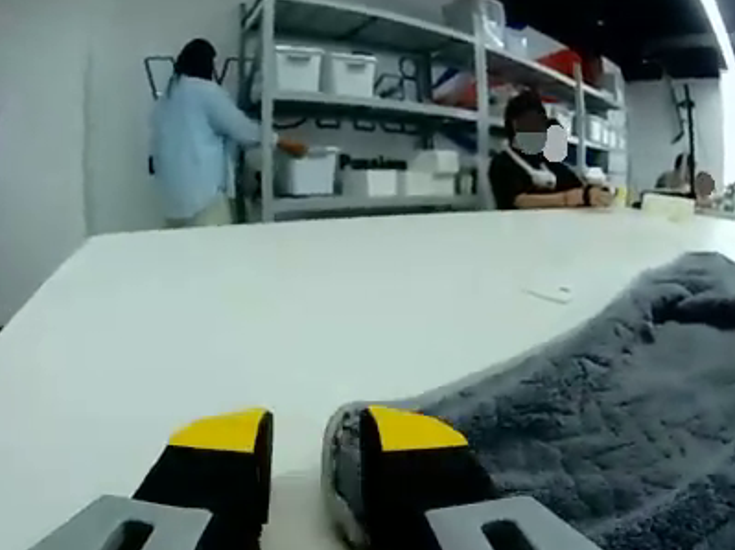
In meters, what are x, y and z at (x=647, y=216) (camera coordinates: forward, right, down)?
(1.101, 0.990, -0.173)

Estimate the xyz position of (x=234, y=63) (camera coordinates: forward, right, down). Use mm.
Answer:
(2094, -805, -1328)

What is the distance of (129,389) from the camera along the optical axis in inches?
6.70

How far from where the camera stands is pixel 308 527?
0.347 feet

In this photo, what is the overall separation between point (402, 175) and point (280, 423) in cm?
225.4

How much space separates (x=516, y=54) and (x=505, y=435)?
329.4 centimetres

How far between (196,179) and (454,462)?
1.905 meters

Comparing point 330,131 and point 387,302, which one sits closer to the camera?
point 387,302

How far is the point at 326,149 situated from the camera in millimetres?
2095

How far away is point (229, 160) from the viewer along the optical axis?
1.841 m

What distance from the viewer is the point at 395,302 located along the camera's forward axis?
326mm

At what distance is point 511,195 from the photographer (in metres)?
1.590

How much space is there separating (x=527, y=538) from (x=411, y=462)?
3.5 cm

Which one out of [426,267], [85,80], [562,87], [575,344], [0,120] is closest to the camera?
[575,344]

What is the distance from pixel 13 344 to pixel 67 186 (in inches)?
80.16

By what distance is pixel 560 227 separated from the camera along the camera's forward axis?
80.6cm

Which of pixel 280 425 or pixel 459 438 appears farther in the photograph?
pixel 280 425

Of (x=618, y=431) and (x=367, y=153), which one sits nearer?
(x=618, y=431)

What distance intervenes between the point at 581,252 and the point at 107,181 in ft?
7.595

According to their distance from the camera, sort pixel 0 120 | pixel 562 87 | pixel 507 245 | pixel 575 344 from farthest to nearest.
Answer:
pixel 562 87, pixel 0 120, pixel 507 245, pixel 575 344

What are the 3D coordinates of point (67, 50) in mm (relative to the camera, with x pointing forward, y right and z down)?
(1397, -1611, -1216)

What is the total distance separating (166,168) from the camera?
169.4cm

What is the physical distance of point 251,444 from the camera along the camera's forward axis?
88mm
